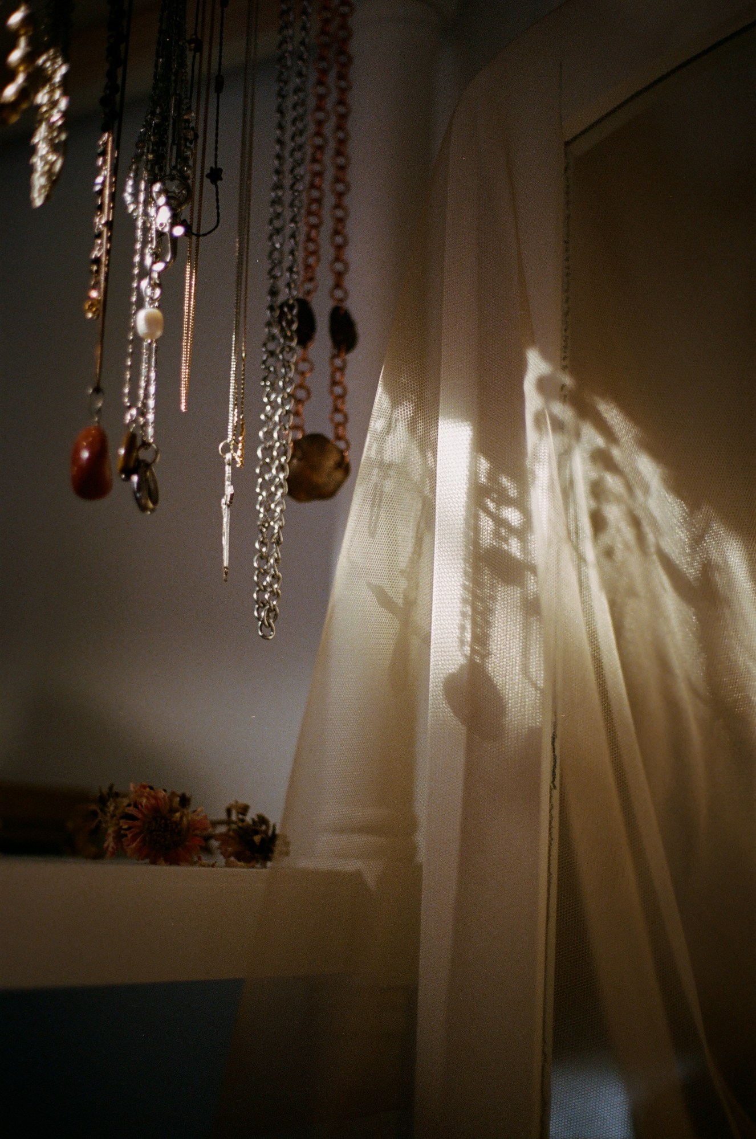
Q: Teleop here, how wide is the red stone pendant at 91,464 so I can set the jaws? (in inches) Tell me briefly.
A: It's about 0.5 inches across.
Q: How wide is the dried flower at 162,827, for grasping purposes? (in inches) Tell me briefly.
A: 1.6 inches, roughly.
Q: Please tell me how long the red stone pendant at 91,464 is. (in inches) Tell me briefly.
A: It comes to about 1.0 inches.
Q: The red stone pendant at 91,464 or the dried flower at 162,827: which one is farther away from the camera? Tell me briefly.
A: The dried flower sits farther back.
